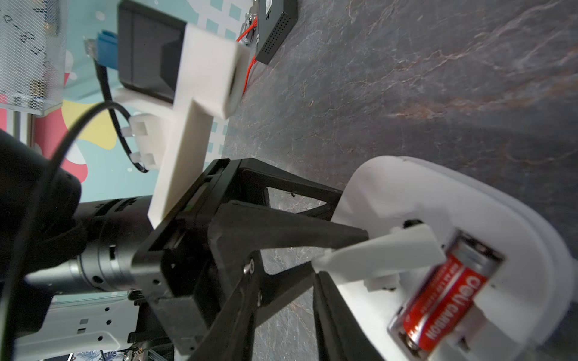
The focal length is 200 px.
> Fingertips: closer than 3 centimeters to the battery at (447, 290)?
No.
